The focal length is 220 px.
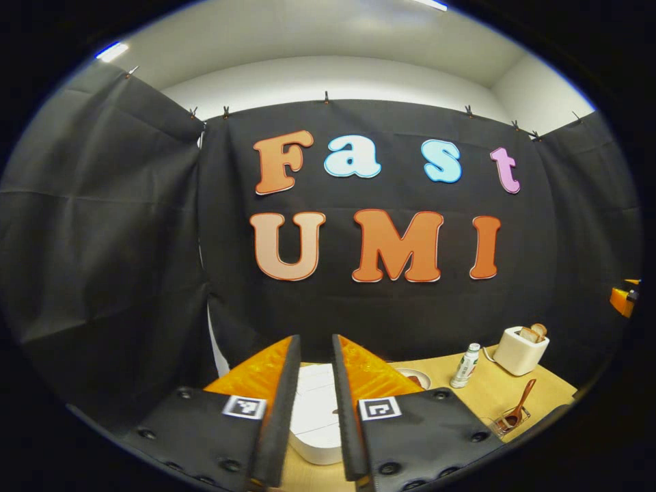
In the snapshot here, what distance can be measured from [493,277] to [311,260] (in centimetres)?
83.1

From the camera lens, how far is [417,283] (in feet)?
2.695

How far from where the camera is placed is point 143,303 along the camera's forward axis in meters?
0.572

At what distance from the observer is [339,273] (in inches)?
34.01

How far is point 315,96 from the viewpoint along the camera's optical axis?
90.1 cm

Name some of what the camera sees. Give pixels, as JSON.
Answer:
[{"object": "rice cooker", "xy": [310, 437]}]

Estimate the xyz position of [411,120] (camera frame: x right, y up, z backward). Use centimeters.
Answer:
(40.8, 68.0, -83.1)

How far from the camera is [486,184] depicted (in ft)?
2.573

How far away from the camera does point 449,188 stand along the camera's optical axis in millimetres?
810

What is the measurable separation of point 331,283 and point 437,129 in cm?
96.5

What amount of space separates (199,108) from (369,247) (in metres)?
1.426

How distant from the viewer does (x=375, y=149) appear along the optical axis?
2.792 feet

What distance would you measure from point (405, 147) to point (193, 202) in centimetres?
105.5

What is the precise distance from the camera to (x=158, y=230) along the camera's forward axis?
2.281ft

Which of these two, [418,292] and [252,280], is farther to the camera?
[252,280]

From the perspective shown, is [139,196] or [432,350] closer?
[139,196]

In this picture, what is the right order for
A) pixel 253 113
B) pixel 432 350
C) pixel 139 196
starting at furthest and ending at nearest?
1. pixel 253 113
2. pixel 432 350
3. pixel 139 196

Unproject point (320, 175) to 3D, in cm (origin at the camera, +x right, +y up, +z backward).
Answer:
(-3.0, 33.6, -88.1)
